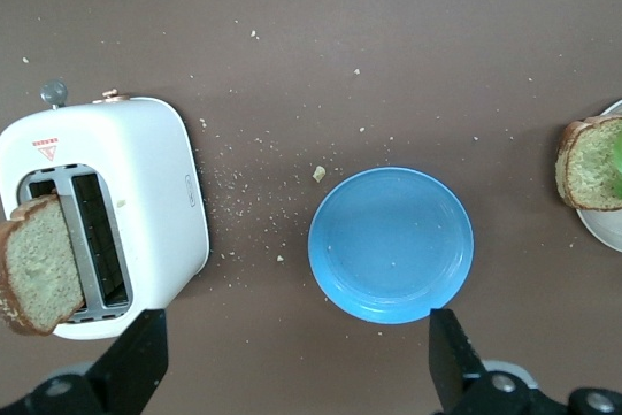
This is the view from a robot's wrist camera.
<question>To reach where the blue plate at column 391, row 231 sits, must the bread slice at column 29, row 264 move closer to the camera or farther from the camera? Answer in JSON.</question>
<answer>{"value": "farther"}</answer>
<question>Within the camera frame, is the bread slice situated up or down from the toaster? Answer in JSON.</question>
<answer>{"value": "down"}</answer>
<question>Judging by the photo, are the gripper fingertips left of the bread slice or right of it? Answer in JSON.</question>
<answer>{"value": "right"}</answer>
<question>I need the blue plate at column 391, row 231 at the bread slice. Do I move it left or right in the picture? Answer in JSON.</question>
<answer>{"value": "left"}</answer>
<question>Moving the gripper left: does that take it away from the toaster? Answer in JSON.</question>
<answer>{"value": false}</answer>
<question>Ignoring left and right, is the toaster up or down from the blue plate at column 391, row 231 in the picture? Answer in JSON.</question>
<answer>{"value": "up"}</answer>
